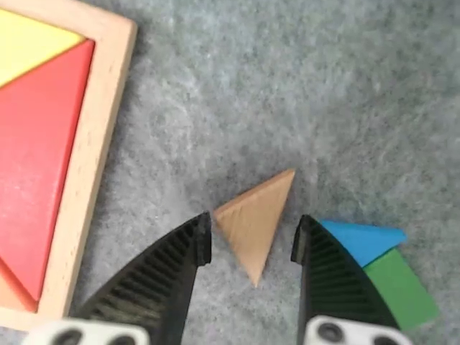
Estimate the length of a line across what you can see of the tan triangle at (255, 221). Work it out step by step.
Actual span ≈ 2.3 cm
Edge pixels: (218, 209), (276, 228)
Span in the image = √((276 - 218)² + (228 - 209)²) = 61 px
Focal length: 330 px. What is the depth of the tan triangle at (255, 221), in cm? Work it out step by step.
Distance = focal length × actual span / span in the image = 330 × 2.3 / 61 = 12.4 cm
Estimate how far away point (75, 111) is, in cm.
10.8
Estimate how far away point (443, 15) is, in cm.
11.5
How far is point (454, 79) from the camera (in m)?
0.12
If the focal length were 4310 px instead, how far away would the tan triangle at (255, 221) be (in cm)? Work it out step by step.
Distance = focal length × actual span / span in the image = 4310 × 2.3 / 61 = 162.5 cm
